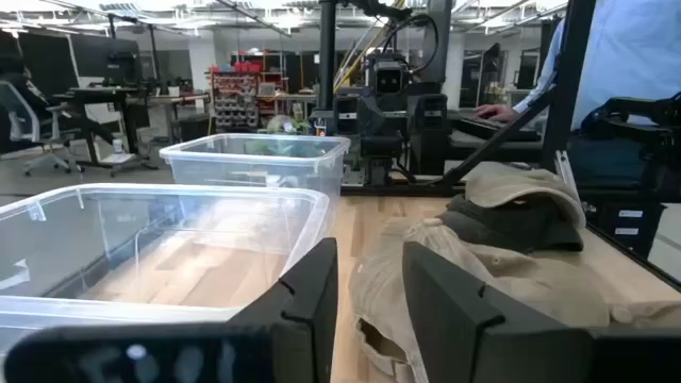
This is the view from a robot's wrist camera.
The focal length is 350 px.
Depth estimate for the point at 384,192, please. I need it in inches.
25.6 inches

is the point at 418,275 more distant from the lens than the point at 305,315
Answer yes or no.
yes

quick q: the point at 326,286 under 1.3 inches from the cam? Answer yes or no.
no

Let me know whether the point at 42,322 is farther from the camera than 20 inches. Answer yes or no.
no

